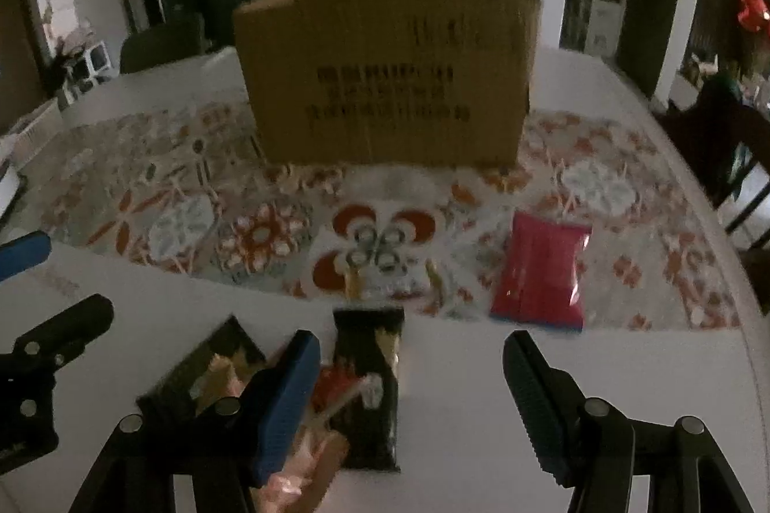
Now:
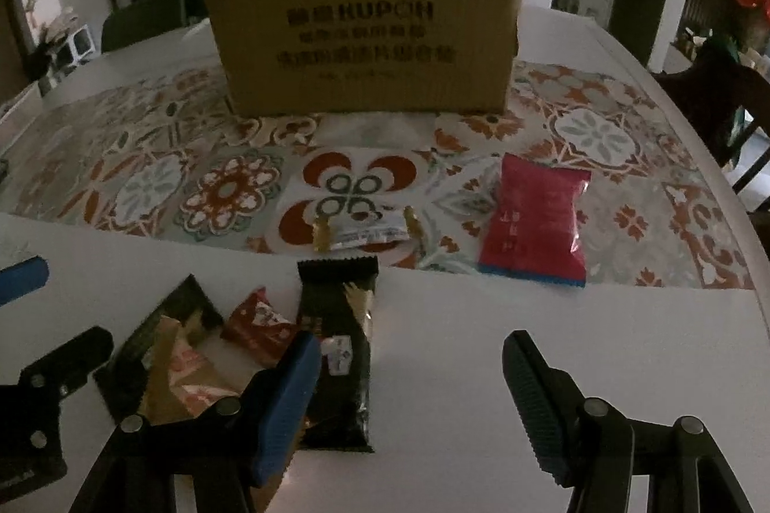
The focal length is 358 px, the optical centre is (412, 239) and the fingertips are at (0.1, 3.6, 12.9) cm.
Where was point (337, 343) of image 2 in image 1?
[369, 381]
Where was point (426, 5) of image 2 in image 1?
[446, 68]
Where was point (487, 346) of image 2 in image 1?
[496, 383]
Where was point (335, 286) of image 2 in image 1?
[366, 330]
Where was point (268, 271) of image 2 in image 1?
[305, 315]
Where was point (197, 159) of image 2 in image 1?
[228, 201]
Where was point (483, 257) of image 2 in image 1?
[494, 307]
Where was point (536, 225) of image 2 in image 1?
[541, 276]
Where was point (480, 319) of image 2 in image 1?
[490, 360]
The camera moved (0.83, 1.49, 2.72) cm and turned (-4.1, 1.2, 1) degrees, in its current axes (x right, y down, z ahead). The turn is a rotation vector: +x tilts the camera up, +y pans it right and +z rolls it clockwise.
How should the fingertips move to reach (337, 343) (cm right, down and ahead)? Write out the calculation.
Same point in image 1: (369, 381)
Lens distortion: small
With the camera's turn undone = (369, 381) rotated by (4.1, -1.2, -1) degrees = (365, 353)
Parallax in x = 365 - 337 = 28 px
Pixels from centre = 365 - 412 = -47 px
Depth = (focal length * move right - pixels from centre * move ahead) / parallax = (358 * 0.83 - (-47) * 2.72) / 28 = (297.14 - (-127.84)) / 28 = 424.98 / 28 = 15.2 cm
Right of the camera ~ -3.3 cm
Down from the camera ~ 4.6 cm
From the fingertips = (right, down, depth) - fingertips = (-3.3, 4.6, 15.2) - (0.1, 3.6, 12.9) = (-3.4, 1.0, 2.3) cm
Is that point where the fingertips would close? no
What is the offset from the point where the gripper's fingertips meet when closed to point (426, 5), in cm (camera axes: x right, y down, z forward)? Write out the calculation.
Same point in image 1: (446, 68)
Lens distortion: too large to triangulate
Depth ~ 19.8 cm
Right of the camera ~ 0.9 cm
Down from the camera ~ -15.3 cm
From the fingertips = (right, down, depth) - fingertips = (0.9, -15.3, 19.8) - (0.1, 3.6, 12.9) = (0.8, -18.9, 6.9) cm
Is that point where the fingertips would close? no
